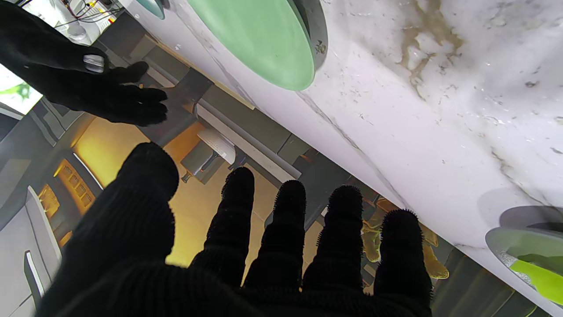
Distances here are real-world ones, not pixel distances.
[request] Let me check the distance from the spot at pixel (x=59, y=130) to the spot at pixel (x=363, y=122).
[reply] Estimated: 97.4 cm.
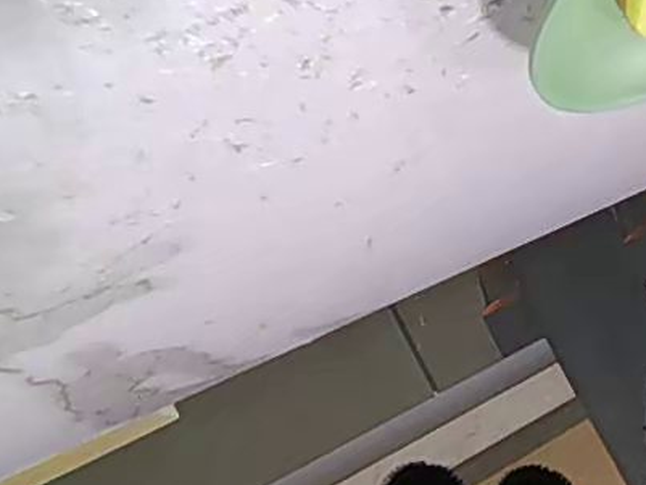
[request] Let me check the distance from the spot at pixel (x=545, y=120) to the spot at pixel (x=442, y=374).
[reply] Estimated: 24.1 cm.
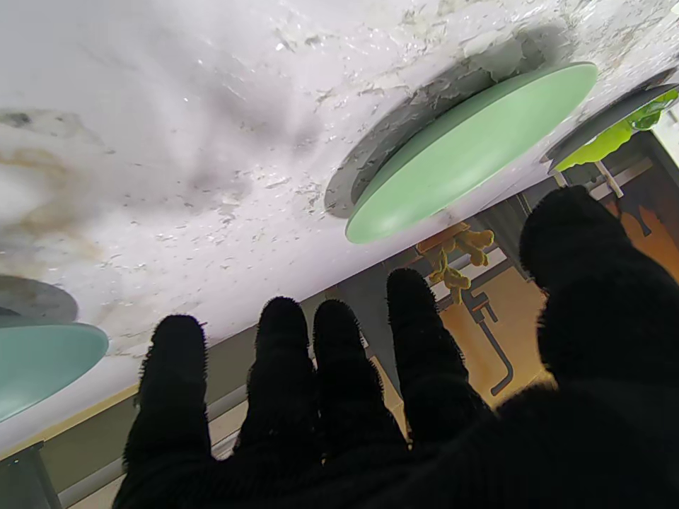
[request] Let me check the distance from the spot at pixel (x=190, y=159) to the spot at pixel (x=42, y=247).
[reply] Estimated: 5.9 cm.
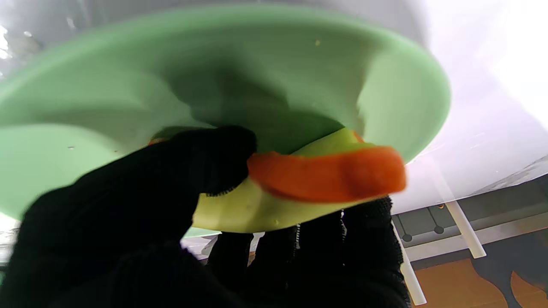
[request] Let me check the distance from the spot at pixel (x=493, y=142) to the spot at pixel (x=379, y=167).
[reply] Estimated: 19.3 cm.
